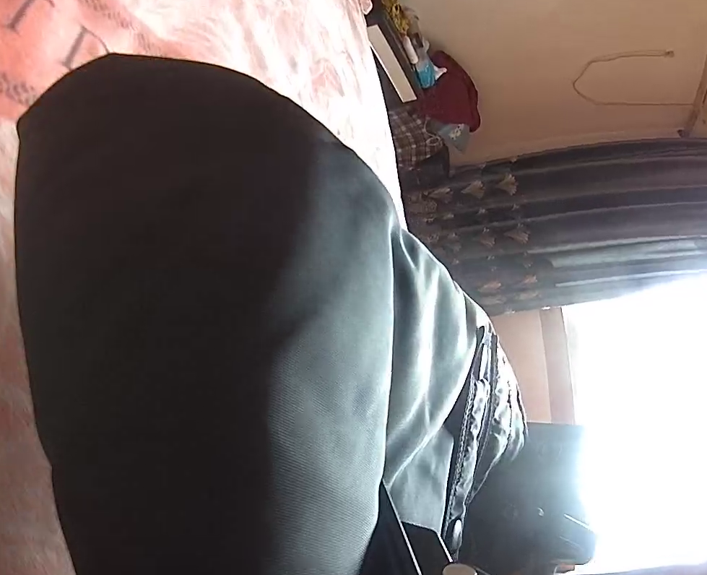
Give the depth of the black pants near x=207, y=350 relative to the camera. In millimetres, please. 67 millimetres
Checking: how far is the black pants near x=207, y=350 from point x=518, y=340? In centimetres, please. 243.6 centimetres
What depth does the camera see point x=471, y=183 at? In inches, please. 102.0 inches
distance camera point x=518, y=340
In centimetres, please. 230.6 centimetres
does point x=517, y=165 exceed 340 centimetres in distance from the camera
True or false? False
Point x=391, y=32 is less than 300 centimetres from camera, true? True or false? True
